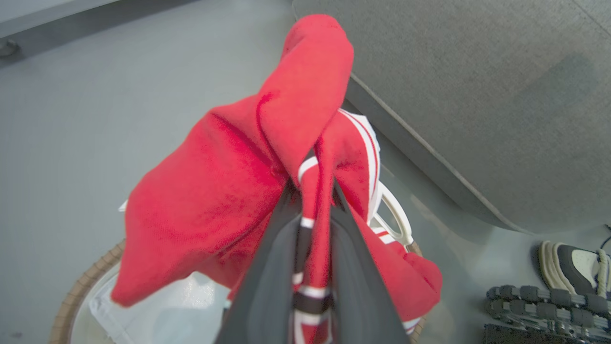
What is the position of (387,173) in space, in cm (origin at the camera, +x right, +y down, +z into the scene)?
(16.0, 2.0, 46.6)

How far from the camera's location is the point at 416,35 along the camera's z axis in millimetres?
281

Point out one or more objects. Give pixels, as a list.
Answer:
- shoe (573, 262)

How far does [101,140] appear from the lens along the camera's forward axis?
346 mm

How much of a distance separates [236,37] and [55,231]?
0.454m

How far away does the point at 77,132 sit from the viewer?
341mm

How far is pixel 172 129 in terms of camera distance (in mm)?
384

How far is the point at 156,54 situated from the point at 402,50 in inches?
17.01

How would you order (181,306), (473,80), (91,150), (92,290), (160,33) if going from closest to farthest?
1. (92,290)
2. (181,306)
3. (473,80)
4. (91,150)
5. (160,33)

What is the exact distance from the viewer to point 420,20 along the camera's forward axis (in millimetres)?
269

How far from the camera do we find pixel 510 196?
0.321m

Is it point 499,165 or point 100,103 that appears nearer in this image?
point 499,165

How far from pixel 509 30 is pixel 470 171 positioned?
0.191m

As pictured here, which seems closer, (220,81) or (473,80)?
(473,80)

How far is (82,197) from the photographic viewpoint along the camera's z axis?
312mm

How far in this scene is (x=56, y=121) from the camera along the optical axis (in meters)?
0.339

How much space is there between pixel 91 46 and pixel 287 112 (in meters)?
0.526

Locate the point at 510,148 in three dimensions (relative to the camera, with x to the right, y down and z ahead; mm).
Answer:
(252, -19, 284)
